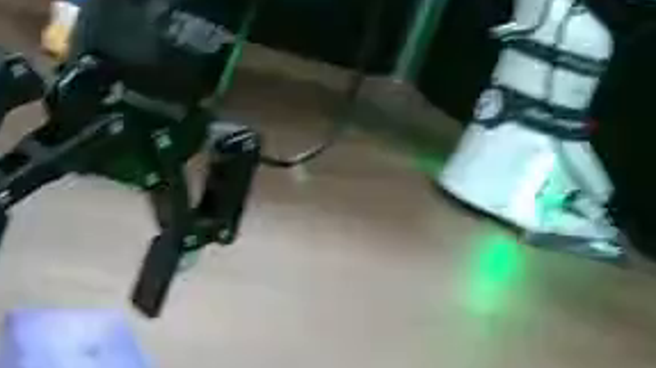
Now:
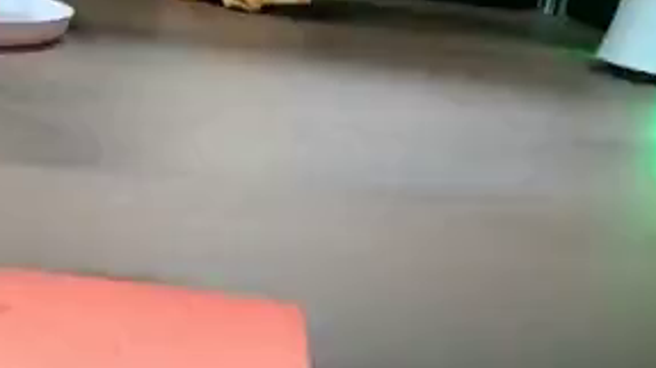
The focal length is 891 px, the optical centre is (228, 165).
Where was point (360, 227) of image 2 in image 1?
out of view
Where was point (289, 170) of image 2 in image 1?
out of view
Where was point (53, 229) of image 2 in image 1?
out of view
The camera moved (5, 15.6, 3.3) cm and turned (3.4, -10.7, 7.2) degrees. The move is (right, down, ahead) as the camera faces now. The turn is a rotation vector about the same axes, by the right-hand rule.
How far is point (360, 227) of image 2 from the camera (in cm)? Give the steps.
Match in image 1: out of view, so can't triangulate
Estimated depth ≈ 38.5 cm
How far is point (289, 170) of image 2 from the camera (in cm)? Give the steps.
Match in image 1: out of view, so can't triangulate
Estimated depth ≈ 45.5 cm
